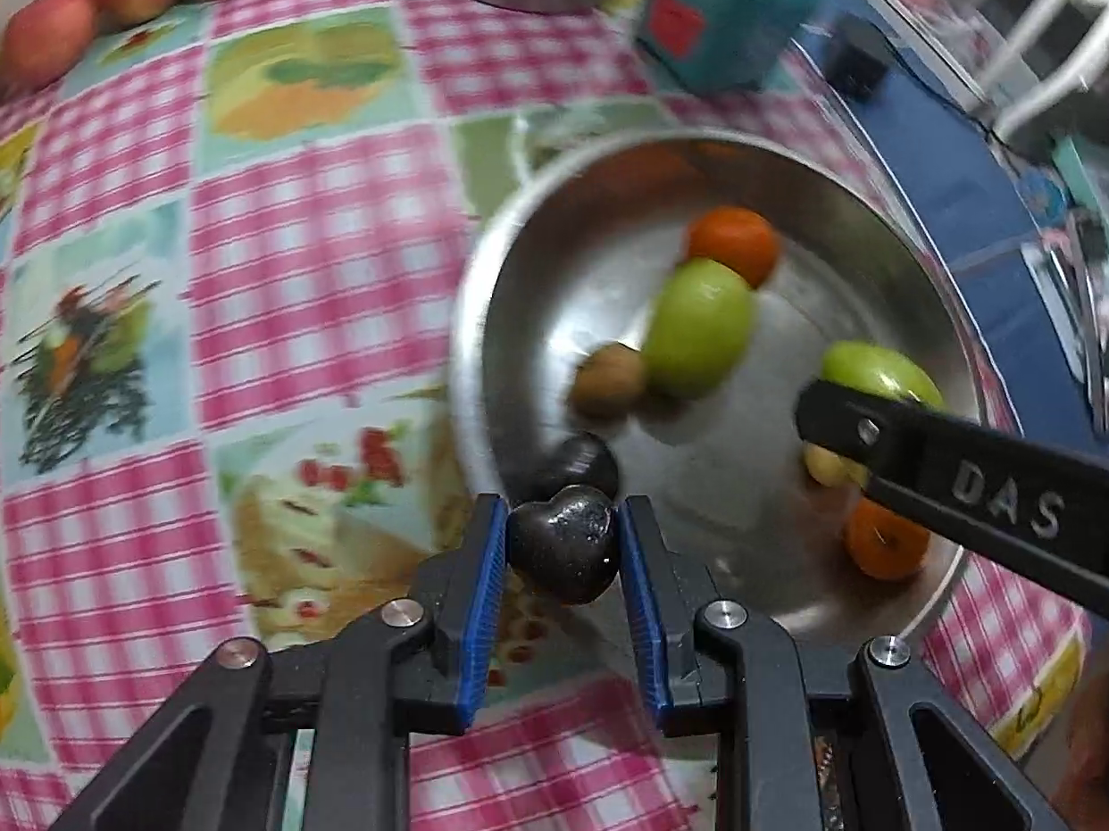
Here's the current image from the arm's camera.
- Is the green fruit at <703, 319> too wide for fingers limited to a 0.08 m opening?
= No.
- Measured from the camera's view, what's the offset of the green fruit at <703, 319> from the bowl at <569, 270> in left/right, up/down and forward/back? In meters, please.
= right by 0.045, then down by 0.022, then back by 0.034
